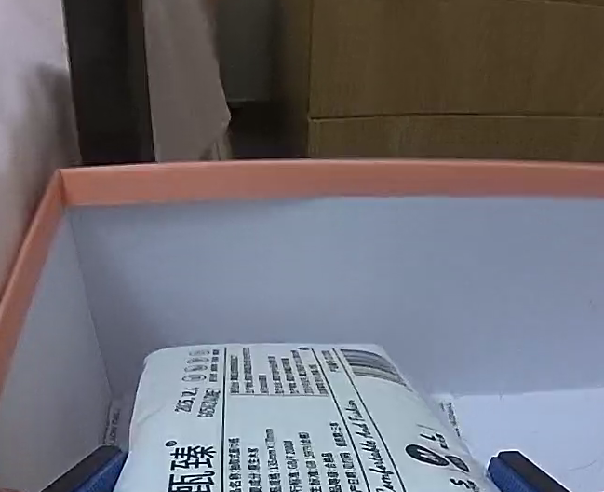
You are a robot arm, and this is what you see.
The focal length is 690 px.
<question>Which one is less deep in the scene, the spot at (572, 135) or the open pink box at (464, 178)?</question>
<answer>The closer one is the open pink box at (464, 178).</answer>
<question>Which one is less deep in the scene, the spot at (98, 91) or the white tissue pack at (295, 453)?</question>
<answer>The closer one is the white tissue pack at (295, 453).</answer>
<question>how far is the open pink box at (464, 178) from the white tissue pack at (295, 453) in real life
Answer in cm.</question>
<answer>About 12.9 cm apart.</answer>
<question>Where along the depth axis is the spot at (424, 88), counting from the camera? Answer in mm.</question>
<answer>Estimated at 716 mm.</answer>
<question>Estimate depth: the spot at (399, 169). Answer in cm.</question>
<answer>The depth is 22.2 cm.</answer>
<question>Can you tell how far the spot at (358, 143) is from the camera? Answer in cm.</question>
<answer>Approximately 74.4 cm.</answer>
